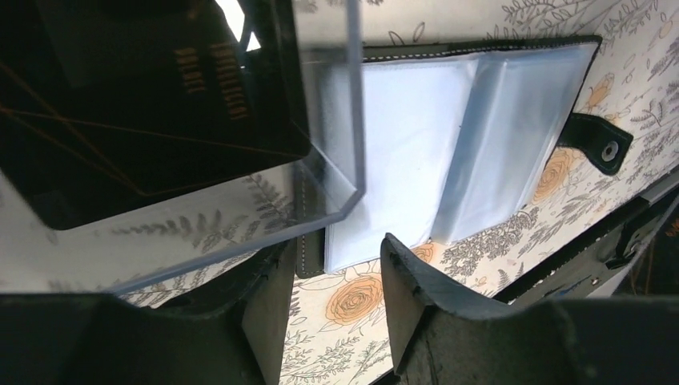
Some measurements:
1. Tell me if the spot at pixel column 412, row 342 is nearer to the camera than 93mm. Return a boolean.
True
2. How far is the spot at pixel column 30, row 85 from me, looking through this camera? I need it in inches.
About 3.3in.
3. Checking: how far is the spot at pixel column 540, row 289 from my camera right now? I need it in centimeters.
About 33.0cm.
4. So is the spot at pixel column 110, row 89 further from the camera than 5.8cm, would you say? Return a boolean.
True
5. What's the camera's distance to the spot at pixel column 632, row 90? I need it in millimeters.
About 210mm.
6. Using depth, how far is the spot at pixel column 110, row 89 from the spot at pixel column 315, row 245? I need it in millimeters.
About 95mm.
